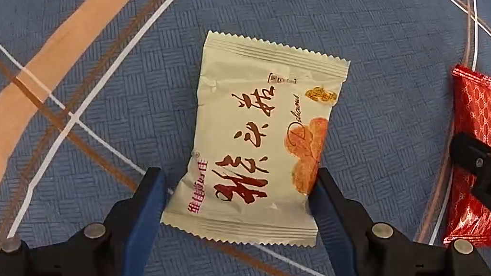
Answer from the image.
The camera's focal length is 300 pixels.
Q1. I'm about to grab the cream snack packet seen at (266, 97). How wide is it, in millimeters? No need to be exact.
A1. 48

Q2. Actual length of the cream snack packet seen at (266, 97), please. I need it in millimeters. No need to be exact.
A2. 83

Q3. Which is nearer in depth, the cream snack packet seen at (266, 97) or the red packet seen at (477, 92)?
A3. cream snack packet

